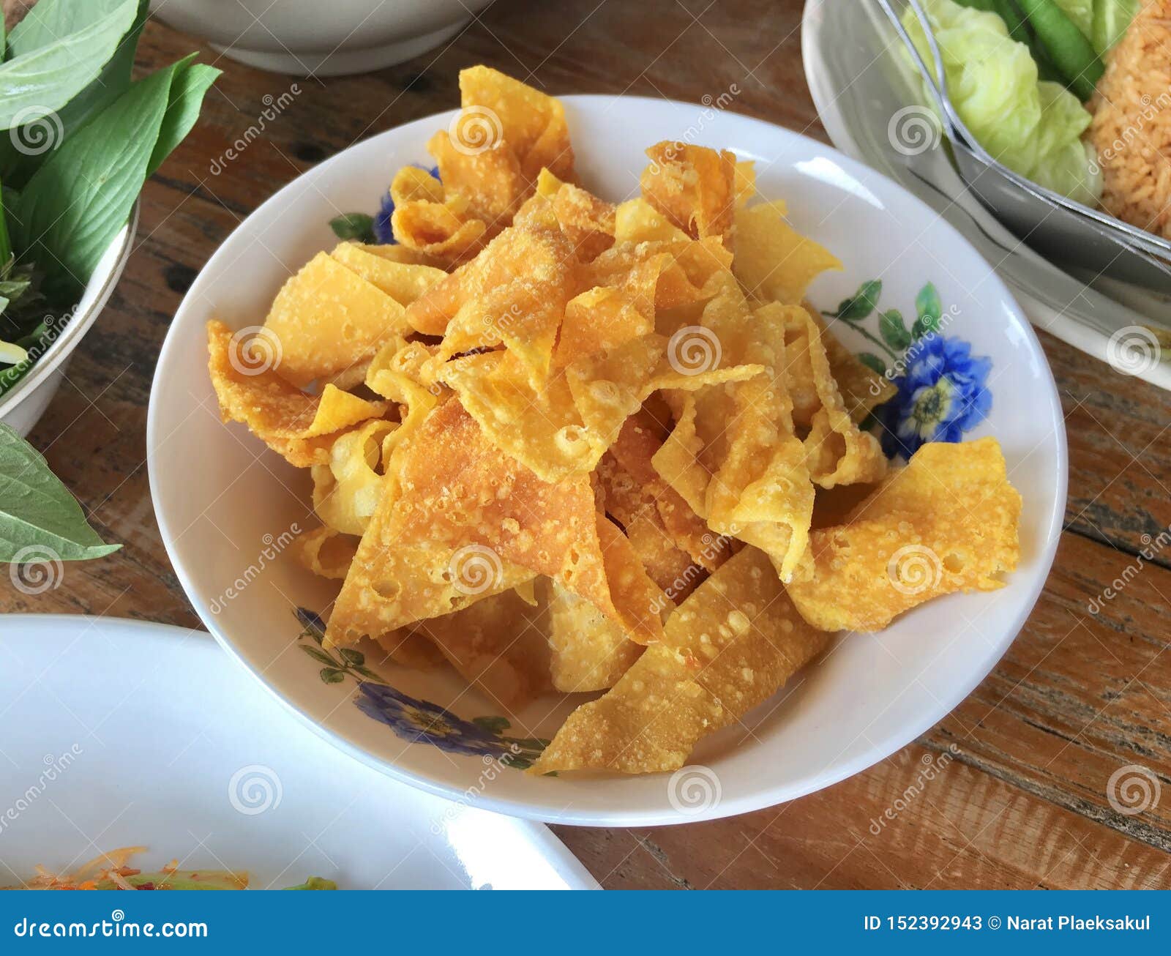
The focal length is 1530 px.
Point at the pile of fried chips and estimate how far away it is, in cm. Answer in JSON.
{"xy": [601, 442], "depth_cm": 32.7}
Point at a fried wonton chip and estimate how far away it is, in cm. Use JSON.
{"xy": [481, 536], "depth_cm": 34.2}
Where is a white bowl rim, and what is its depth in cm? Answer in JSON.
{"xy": [638, 818], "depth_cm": 32.3}
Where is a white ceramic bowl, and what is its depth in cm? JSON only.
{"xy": [808, 715], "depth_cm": 34.6}
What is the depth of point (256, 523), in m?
0.369
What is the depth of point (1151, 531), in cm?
40.5
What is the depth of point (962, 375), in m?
0.374
